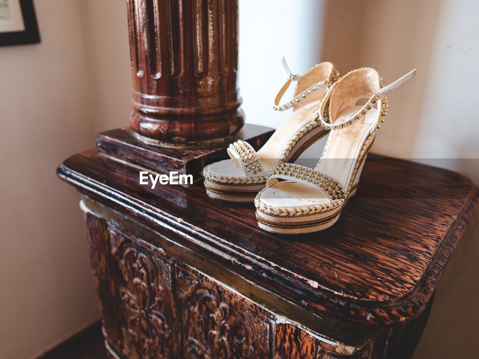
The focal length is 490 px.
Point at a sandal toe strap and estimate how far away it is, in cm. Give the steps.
Position in the image: (307, 179)
Edges: (272, 169), (344, 191)
Span in the image = sqrt((344 - 272)**2 + (191 - 169)**2) = 75 px
Actual span ~ 8.3 cm
Distance from the camera = focal length * actual span / span in the image = 490 * 8.3 / 75 = 54.2 cm
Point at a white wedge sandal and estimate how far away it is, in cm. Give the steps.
Position in the image: (336, 162)
Edges: (281, 232), (412, 71)
Span in the image = sqrt((412 - 281)**2 + (232 - 71)**2) = 208 px
Actual span ~ 24.1 cm
Distance from the camera = focal length * actual span / span in the image = 490 * 24.1 / 208 = 56.8 cm
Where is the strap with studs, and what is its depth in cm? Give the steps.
Position in the image: (366, 107)
Edges: (321, 122), (414, 74)
Span in the image = sqrt((414 - 321)**2 + (122 - 74)**2) = 105 px
Actual span ~ 11.4 cm
Distance from the camera = focal length * actual span / span in the image = 490 * 11.4 / 105 = 53.2 cm
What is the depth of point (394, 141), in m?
0.737
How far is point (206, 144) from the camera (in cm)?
71.1
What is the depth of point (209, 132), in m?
0.704
